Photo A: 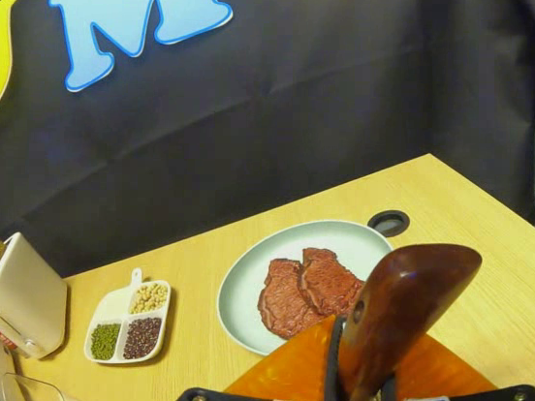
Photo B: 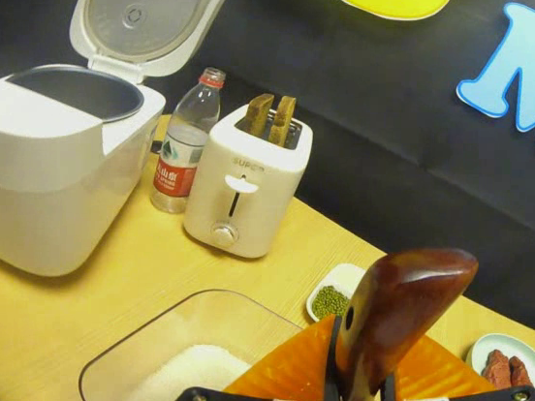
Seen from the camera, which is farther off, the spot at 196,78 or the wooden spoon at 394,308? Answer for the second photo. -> The spot at 196,78
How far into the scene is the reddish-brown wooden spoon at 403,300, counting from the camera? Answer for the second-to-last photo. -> Roughly 6.5 cm
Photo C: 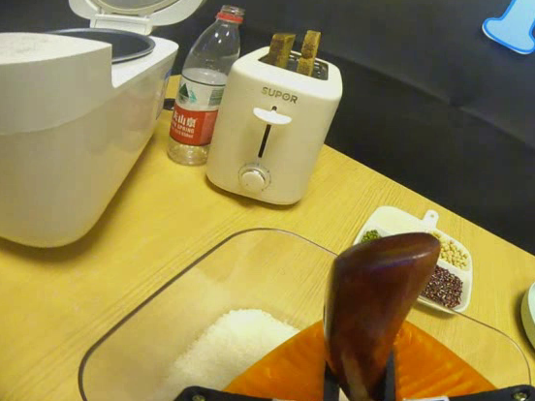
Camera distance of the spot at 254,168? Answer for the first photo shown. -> Roughly 58.4 cm
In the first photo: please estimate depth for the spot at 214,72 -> Roughly 51.1 cm
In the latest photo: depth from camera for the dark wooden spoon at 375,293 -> Roughly 7.0 cm
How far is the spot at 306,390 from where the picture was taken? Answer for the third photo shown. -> Roughly 8.1 cm
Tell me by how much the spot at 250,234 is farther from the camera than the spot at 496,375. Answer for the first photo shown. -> Roughly 32.2 cm
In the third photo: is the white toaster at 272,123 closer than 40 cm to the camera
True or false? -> True
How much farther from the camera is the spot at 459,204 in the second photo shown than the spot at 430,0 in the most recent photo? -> 13.4 cm
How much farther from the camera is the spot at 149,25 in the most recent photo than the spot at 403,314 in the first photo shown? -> 26.0 cm
